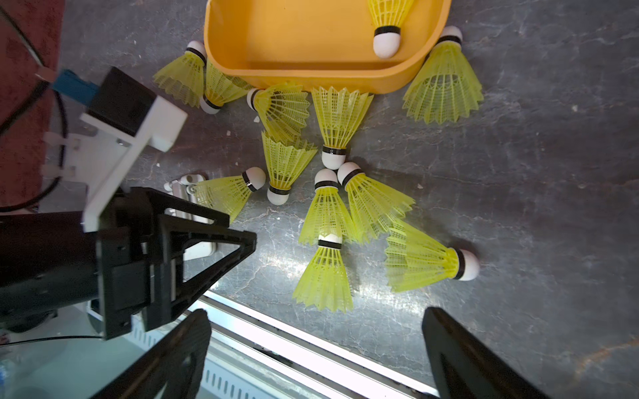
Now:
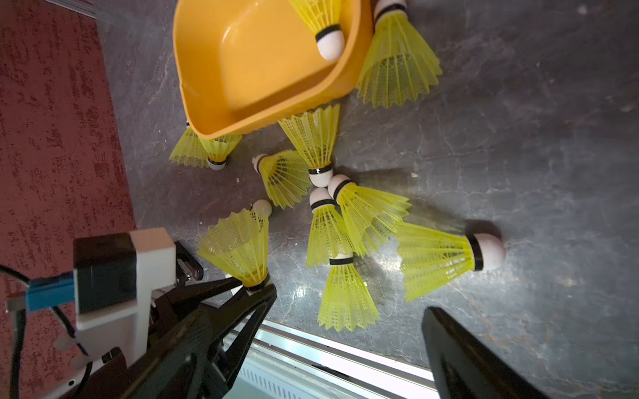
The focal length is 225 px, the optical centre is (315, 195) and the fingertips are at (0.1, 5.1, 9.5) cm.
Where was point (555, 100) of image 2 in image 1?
[541, 164]
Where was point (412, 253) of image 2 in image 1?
[402, 253]
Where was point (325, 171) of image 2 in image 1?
[339, 155]
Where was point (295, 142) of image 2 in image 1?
[322, 114]
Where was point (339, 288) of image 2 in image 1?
[324, 269]
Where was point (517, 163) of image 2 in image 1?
[502, 202]
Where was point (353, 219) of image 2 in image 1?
[365, 205]
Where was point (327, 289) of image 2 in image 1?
[310, 268]
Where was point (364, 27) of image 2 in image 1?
[435, 42]
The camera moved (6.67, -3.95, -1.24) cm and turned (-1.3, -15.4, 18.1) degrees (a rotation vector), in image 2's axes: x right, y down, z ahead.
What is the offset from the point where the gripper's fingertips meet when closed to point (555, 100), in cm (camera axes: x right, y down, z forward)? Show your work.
In image 1: (541, 164)
Lens distortion: small
Without the rotation = (541, 164) rotated by (1.3, 15.4, -18.1) degrees = (679, 34)
Disparity in x = 679 − 555 = 124 px
Pixels from centre = 679 − 315 = 364 px
Depth = (focal length × move right − pixels from centre × move ahead) / disparity = (225 × 6.67 − 364 × (-1.24)) / 124 = (1500.75 − (-451.36)) / 124 = 1952.11 / 124 = 15.7 cm
Right of the camera ≈ 16.9 cm
Down from the camera ≈ -6.2 cm
Offset = (right, down, depth) − fingertips = (16.9, -6.2, 15.7) − (0.1, 5.1, 9.5) = (16.8, -11.3, 6.2) cm
Would closing now pinch that exact spot? no
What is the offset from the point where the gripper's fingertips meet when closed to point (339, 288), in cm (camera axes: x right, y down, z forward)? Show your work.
In image 1: (324, 269)
Lens distortion: small
Without the rotation = (324, 269) rotated by (1.3, 15.4, -18.1) degrees = (409, 251)
Disparity in x = 409 − 339 = 70 px
Pixels from centre = 409 − 315 = 94 px
Depth = (focal length × move right − pixels from centre × move ahead) / disparity = (225 × 6.67 − 94 × (-1.24)) / 70 = (1500.75 − (-116.56)) / 70 = 1617.31 / 70 = 23.1 cm
Right of the camera ≈ 2.5 cm
Down from the camera ≈ 8.9 cm
Offset = (right, down, depth) − fingertips = (2.5, 8.9, 23.1) − (0.1, 5.1, 9.5) = (2.4, 3.8, 13.6) cm
Would closing now pinch that exact spot? no
